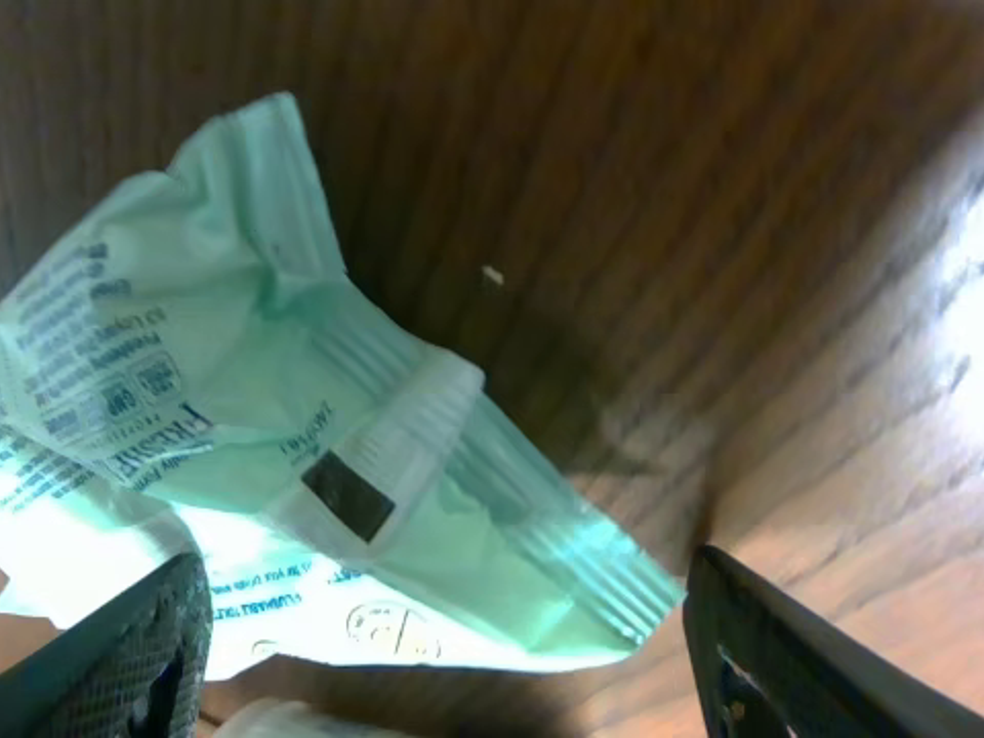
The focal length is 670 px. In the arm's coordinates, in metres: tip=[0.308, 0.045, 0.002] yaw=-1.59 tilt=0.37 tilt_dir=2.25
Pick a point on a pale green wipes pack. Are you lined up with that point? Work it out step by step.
Pale green wipes pack: at (185, 402)
Spot straight below the gripper: (435, 610)
Error right in the picture ≈ -0.030 m
Error up in the picture ≈ 0.034 m
Picture right, in the arm's axes = (cos(yaw), sin(yaw)) = (cos(-1.59), sin(-1.59)) = (-0.019, -1.000)
Picture up, in the arm's axes = (-sin(yaw), cos(yaw)) = (1.000, -0.019)
Move = error right × picture right + error up × picture up = -0.030 × (-0.019, -1.000) + 0.034 × (1.000, -0.019) = (0.035, 0.029) m
Target = tip + move = (0.308, 0.045) + (0.035, 0.029) = (0.343, 0.074) m
Length of the move = √(0.035² + 0.029²) = 0.045 m
Lined up (within 0.02 m)? 0.045 ≥ 0.02, so no
